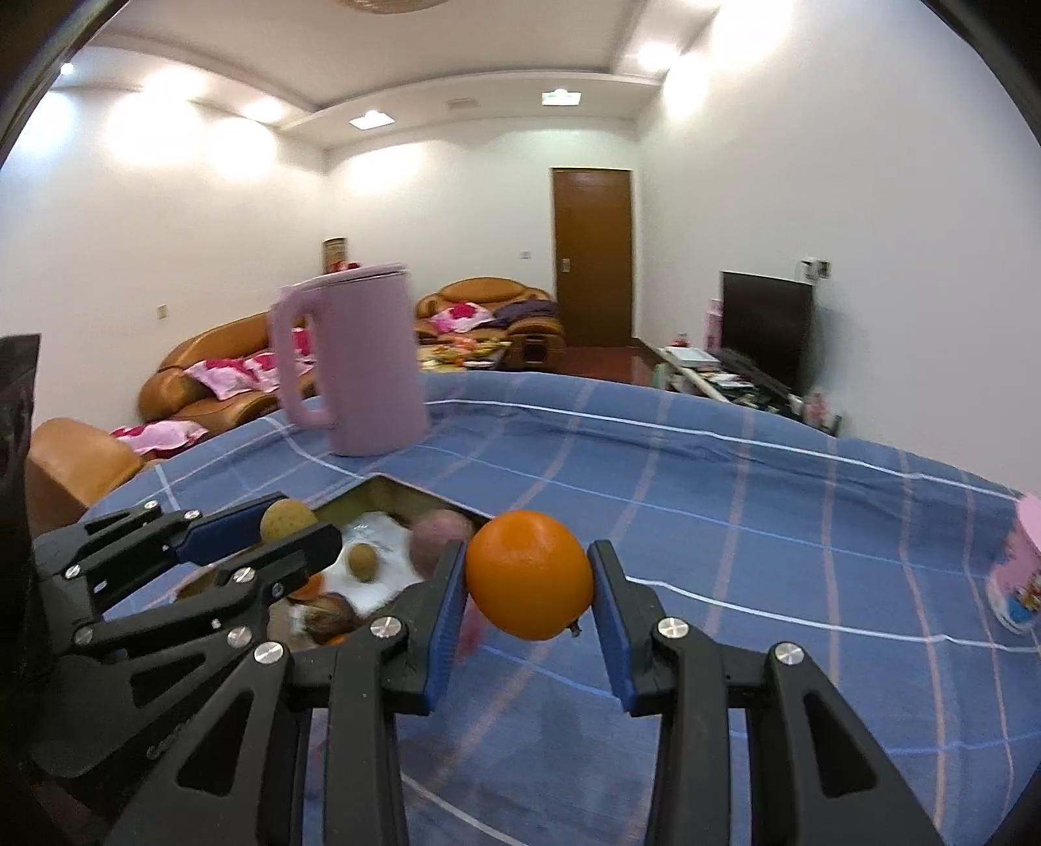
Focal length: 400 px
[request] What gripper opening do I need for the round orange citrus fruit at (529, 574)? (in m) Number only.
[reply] 0.033
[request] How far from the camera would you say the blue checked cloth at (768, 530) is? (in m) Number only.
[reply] 0.286
